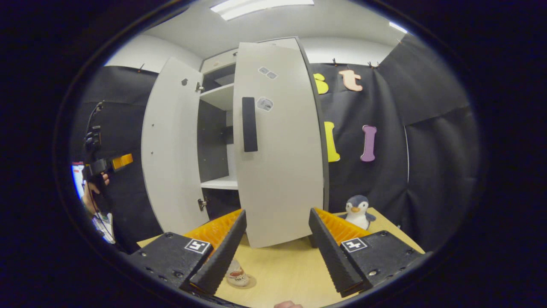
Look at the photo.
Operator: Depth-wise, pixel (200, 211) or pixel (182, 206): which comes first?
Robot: Pixel (182, 206).
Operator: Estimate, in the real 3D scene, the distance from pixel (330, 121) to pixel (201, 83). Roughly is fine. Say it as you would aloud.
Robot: Eight hundred ten millimetres.
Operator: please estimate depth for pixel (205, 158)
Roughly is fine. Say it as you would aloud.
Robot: Five hundred seventy-three millimetres.
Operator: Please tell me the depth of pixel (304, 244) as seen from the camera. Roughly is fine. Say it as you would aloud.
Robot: Four hundred sixty-eight millimetres.
